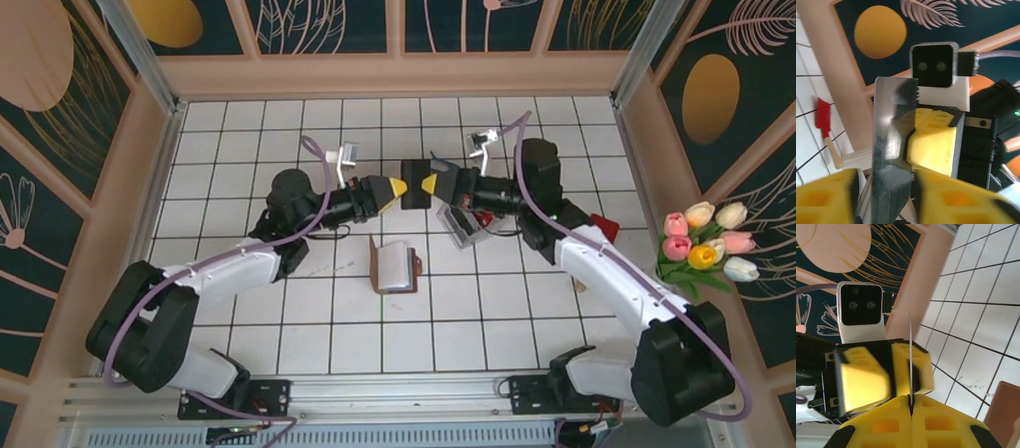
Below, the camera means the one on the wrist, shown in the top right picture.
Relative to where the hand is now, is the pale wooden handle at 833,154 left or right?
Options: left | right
left
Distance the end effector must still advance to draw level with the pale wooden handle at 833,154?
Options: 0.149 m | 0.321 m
0.321 m
